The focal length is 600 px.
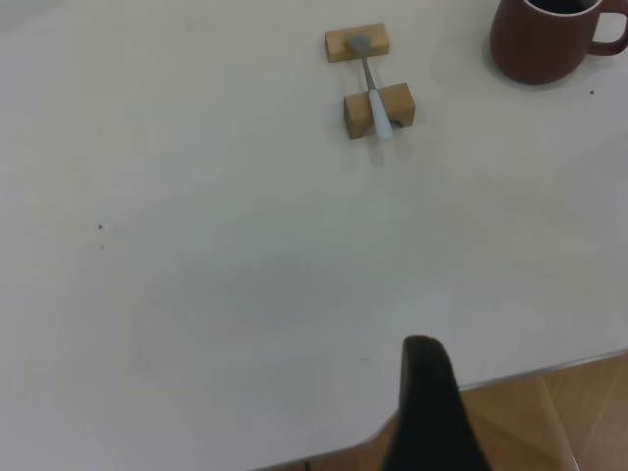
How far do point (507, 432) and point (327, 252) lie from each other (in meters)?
0.925

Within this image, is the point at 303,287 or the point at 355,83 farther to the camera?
the point at 355,83

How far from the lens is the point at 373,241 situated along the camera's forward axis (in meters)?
0.516

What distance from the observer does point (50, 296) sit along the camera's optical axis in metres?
0.507

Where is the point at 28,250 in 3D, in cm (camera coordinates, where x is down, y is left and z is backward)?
(0.7, 25.3, -52.8)

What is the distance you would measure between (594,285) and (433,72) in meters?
0.255

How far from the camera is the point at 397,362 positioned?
0.111 metres

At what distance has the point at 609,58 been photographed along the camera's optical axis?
1.948 ft

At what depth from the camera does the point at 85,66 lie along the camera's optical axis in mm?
621

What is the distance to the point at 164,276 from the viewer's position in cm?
51.1

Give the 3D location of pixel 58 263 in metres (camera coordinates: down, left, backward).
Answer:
(0.018, 0.225, -0.521)

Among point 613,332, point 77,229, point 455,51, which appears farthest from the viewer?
point 455,51

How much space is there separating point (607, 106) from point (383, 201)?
0.234m

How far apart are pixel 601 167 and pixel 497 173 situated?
0.091 metres

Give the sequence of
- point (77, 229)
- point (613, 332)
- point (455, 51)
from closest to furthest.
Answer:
point (613, 332) → point (77, 229) → point (455, 51)

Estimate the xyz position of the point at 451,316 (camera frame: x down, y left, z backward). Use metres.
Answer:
(0.059, -0.105, -0.483)

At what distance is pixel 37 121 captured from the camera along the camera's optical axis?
59.2cm

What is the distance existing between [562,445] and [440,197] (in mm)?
928

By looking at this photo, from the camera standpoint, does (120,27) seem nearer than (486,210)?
No

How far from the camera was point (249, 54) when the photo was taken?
24.35 inches

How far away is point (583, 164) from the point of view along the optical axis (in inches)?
21.30

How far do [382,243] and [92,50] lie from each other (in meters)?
0.371

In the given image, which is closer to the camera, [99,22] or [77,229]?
[77,229]
